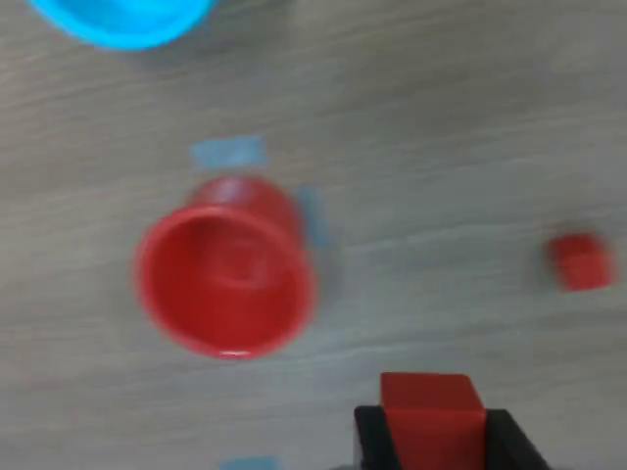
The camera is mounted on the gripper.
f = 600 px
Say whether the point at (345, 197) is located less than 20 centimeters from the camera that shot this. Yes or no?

No.

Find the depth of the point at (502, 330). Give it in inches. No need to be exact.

16 inches.

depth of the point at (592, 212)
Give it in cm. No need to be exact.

37 centimeters.

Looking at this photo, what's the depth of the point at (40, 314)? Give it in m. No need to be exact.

0.42 meters.

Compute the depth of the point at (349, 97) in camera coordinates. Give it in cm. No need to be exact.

35 centimeters.

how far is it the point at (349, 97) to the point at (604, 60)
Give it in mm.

140 millimeters.

